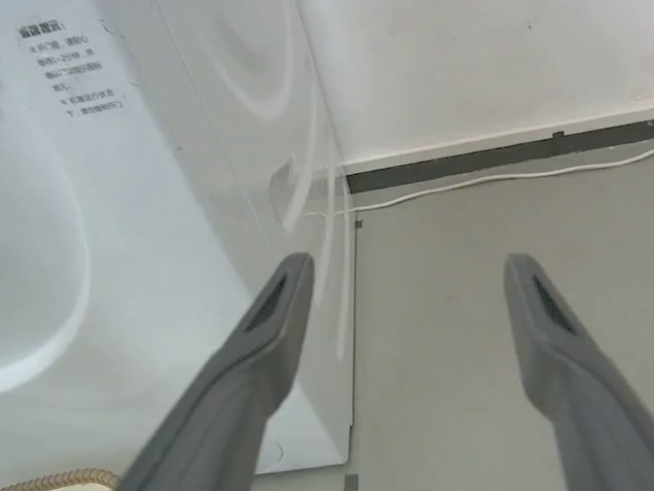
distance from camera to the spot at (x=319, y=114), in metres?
approx. 0.701 metres
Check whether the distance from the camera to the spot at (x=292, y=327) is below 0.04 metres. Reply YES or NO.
NO
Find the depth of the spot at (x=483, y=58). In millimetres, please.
approx. 738 millimetres
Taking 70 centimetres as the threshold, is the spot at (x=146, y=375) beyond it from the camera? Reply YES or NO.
NO
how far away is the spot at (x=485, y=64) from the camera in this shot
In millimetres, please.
approx. 744 millimetres
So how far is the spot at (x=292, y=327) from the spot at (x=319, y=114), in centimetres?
approx. 64.3 centimetres
